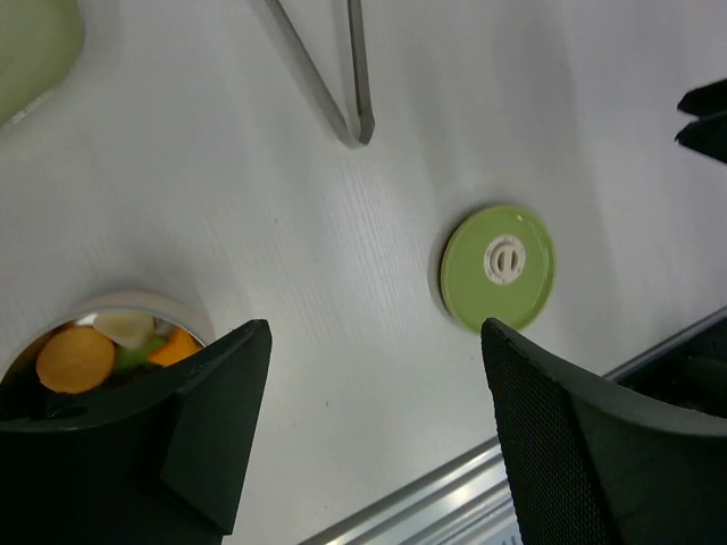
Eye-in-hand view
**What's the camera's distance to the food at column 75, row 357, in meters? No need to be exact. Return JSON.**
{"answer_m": 0.25}

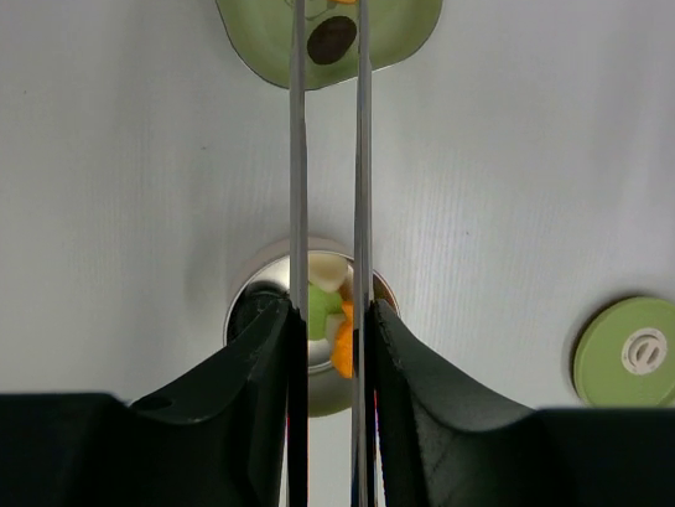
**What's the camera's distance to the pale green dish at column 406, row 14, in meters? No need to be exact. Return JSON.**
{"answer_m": 0.33}

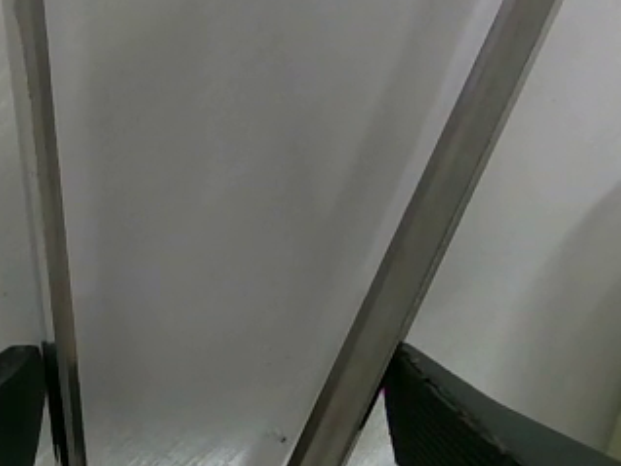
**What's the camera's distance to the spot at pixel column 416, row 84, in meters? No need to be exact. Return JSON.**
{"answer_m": 0.15}

